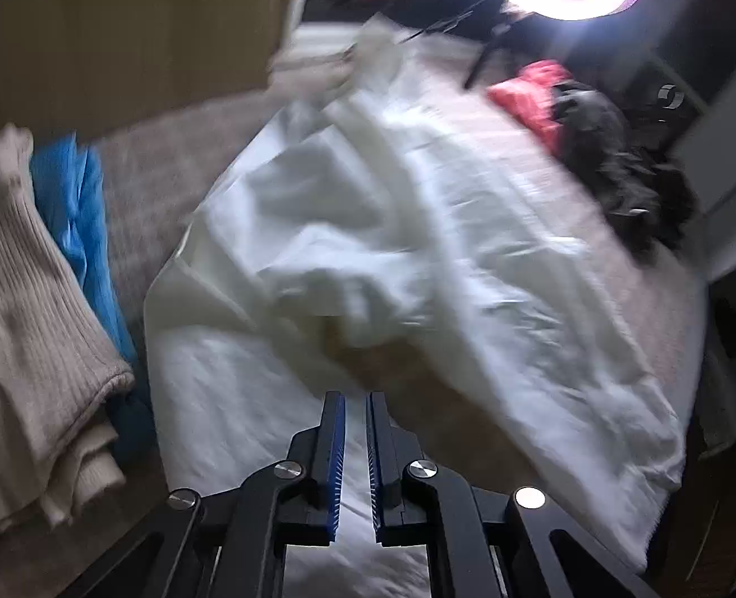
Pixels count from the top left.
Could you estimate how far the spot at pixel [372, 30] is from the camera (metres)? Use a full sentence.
The camera is separated from the spot at pixel [372, 30] by 0.288 metres.
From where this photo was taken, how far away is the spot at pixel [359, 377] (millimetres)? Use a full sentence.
The spot at pixel [359, 377] lies at roughly 180 millimetres from the camera.
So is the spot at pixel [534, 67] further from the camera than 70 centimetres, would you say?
no
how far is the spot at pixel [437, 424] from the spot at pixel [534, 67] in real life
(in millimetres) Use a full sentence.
Taking depth into account, the spot at pixel [534, 67] and the spot at pixel [437, 424] are 560 millimetres apart.
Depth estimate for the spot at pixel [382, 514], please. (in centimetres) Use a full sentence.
The z-distance from the camera to the spot at pixel [382, 514] is 6.3 centimetres.
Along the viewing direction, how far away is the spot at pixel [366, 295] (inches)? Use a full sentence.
The camera is separated from the spot at pixel [366, 295] by 6.8 inches.
